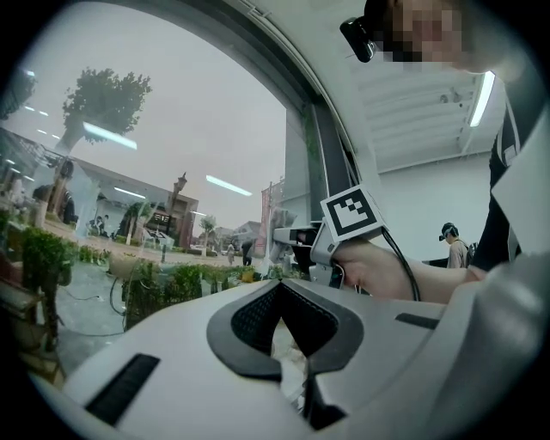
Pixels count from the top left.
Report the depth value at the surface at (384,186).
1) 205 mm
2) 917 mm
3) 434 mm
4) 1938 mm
4)
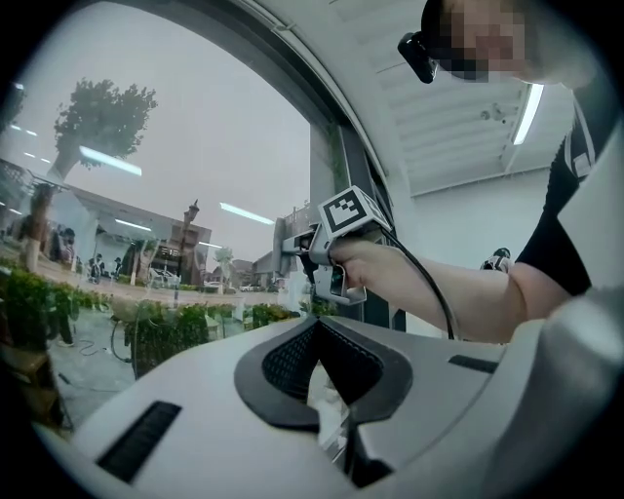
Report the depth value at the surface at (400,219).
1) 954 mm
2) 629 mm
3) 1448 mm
3)
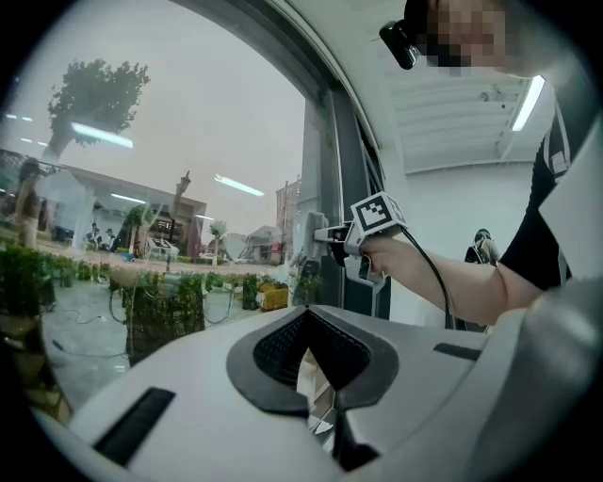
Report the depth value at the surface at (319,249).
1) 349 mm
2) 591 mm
1)
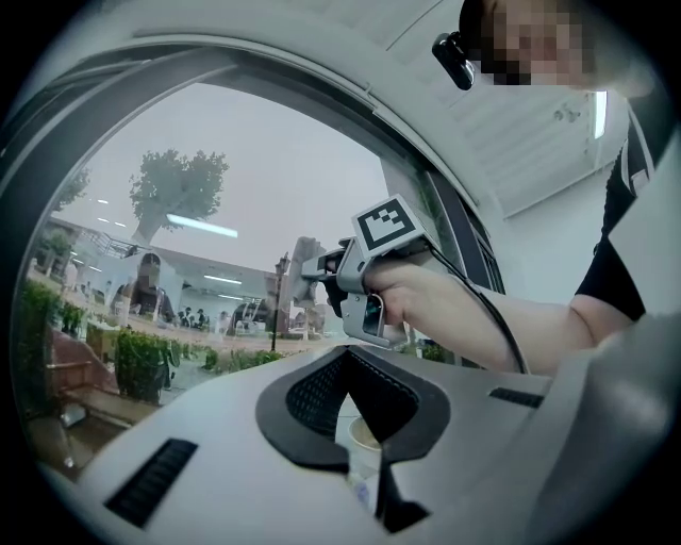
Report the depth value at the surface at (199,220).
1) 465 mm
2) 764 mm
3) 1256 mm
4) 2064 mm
1)
